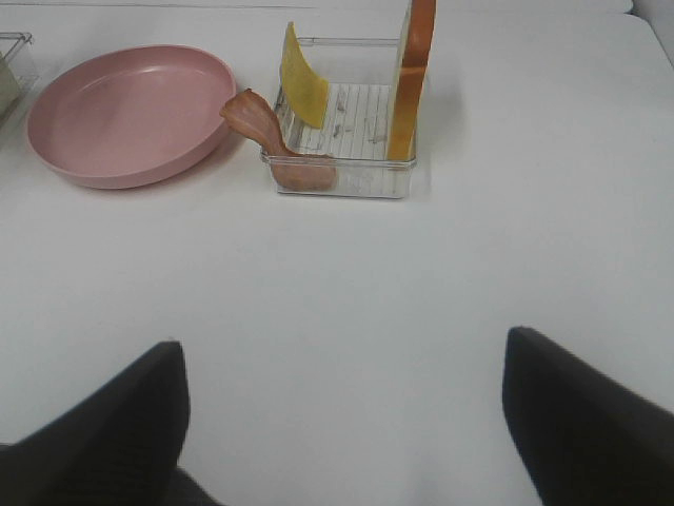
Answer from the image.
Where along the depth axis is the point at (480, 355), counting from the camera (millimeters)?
It's about 371 millimeters away.
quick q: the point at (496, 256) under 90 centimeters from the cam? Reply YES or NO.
YES
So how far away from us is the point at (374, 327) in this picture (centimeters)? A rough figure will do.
39 centimeters from the camera.
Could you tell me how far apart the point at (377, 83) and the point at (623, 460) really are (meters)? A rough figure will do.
It comes to 0.54 meters.
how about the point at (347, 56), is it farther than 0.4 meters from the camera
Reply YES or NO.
YES
